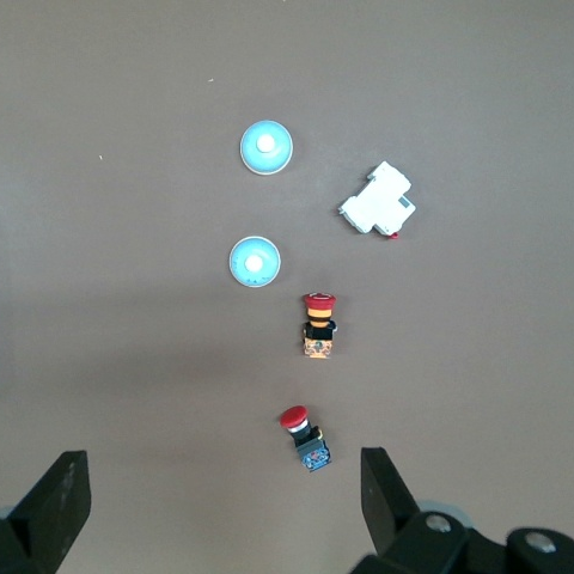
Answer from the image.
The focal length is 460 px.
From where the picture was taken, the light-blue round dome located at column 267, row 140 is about 21.2 inches away.
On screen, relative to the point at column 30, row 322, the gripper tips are lower.
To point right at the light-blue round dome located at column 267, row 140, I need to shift 1.1 inches to the right and 7.4 inches up.
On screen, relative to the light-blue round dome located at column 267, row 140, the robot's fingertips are lower.
